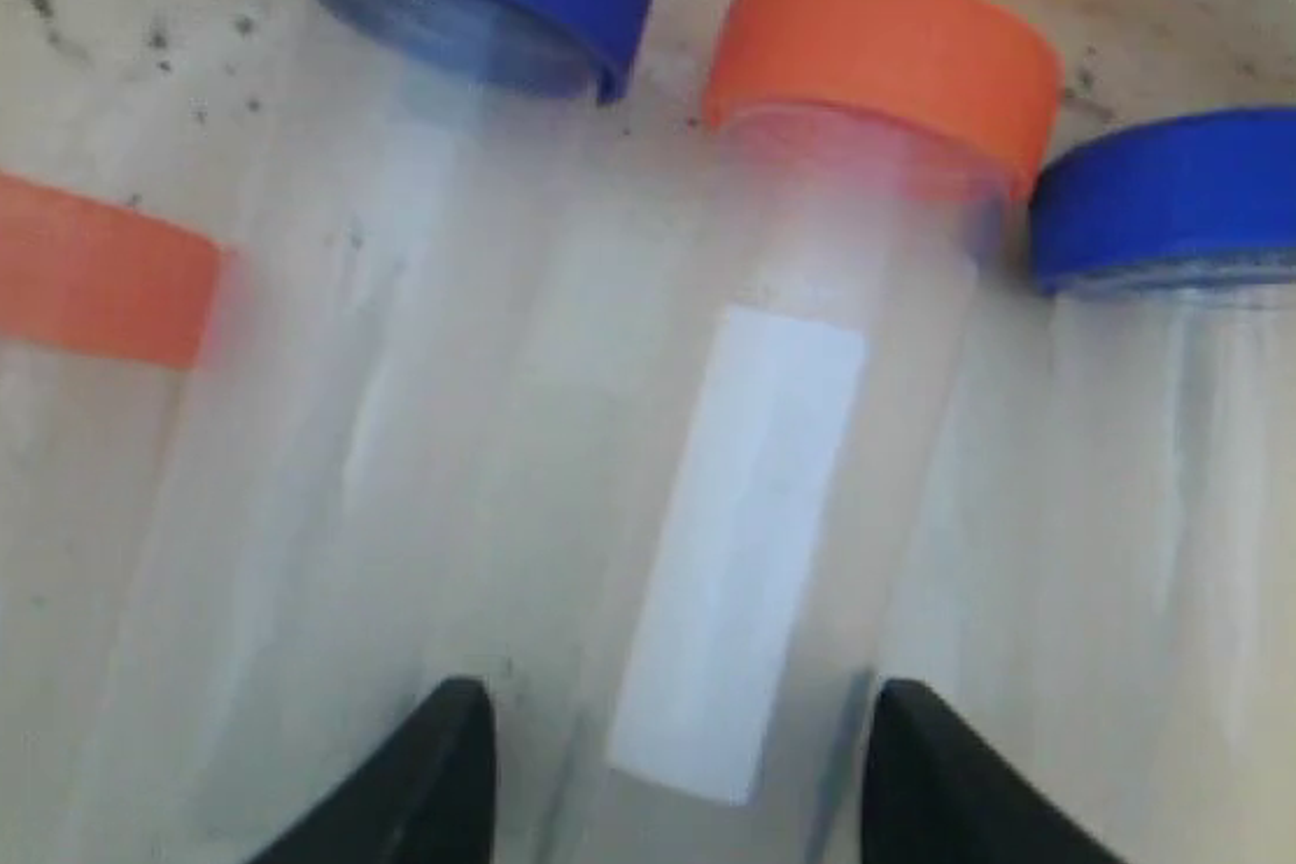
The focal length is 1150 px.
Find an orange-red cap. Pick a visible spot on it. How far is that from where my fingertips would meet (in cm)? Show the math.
Where the fingertips would meet: at (683, 772), depth ≈ 12.0 cm
Orange-red cap: at (891, 43), depth ≈ 10.1 cm
Ahead = object depth - fingertip depth = 10.1 - 12.0 = -1.9 cm
Right of the fingertips ≈ 1.8 cm
Down from the fingertips ≈ -6.9 cm
Straight-line distance = sqrt(ahead^2 + right^2 + down^2) = sqrt((-1.9)^2 + 1.8^2 + (-6.9)^2) = 7.4 cm
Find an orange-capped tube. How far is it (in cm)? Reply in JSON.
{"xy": [844, 157], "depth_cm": 11.3}
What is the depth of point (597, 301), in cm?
12.8
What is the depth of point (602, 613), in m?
0.125
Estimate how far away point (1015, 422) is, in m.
0.129
